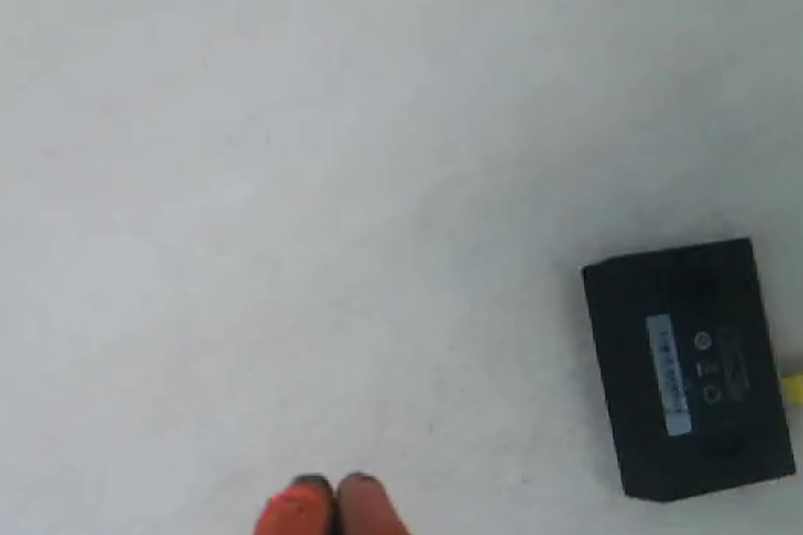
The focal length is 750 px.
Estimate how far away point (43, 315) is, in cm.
23.2
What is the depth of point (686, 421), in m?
0.247
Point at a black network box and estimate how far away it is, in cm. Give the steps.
Position in the image: (691, 371)
Edges: (665, 249), (712, 491)
Apparent span = √((712 − 665)² + (491 − 249)²) = 247 px
Real span ≈ 8.1 cm
Depth = focal length × real span ÷ apparent span = 750 × 8.1 ÷ 247 = 24.6 cm
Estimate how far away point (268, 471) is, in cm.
24.6
